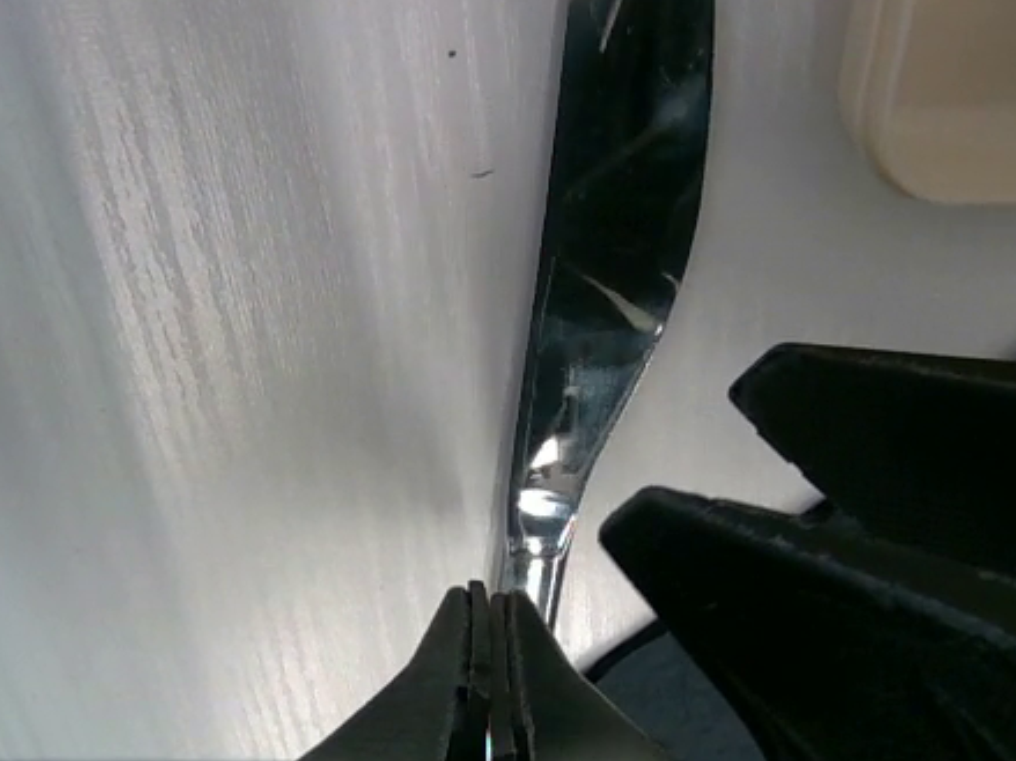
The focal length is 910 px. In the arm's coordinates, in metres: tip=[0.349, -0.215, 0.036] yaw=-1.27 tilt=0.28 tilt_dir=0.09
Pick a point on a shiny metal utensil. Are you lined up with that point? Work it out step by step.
Shiny metal utensil: at (639, 12)
Going straight down, the gripper lands at: (480, 532)
Offset right in the picture ≈ 0.021 m
Offset up in the picture ≈ 0.086 m
Picture right, in the arm's axes = (cos(yaw), sin(yaw)) = (cos(-1.27), sin(-1.27)) = (0.296, -0.955)
Picture up, in the arm's axes = (-sin(yaw), cos(yaw)) = (0.955, 0.296)
Move = offset right × picture right + offset up × picture up = 0.021 × (0.296, -0.955) + 0.086 × (0.955, 0.296) = (0.088, 0.005) m
New position = tip + move = (0.349, -0.215) + (0.088, 0.005) = (0.437, -0.210) m
Distance to move = √(0.088² + 0.005²) = 0.088 m
Lined up (within 0.02 m)? 0.088 ≥ 0.02, so no
